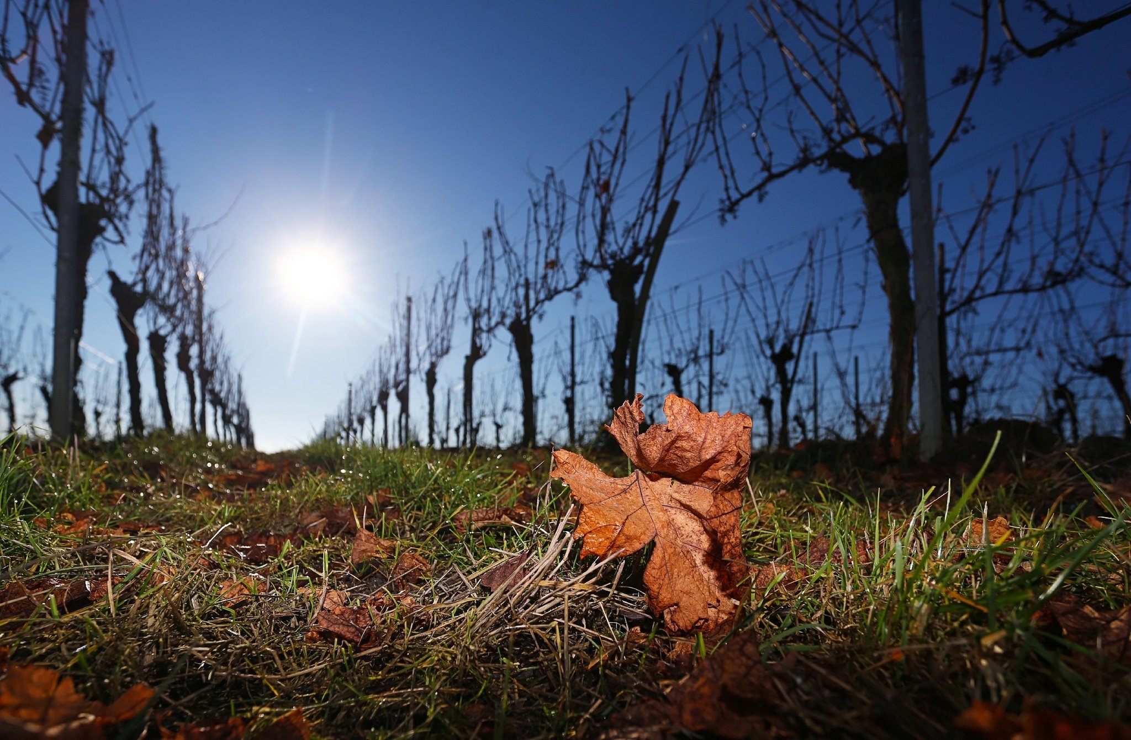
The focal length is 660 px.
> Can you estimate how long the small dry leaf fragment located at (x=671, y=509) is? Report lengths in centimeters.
around 11.0 centimeters
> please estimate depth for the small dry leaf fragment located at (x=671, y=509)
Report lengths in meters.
Roughly 0.291 meters from the viewpoint.
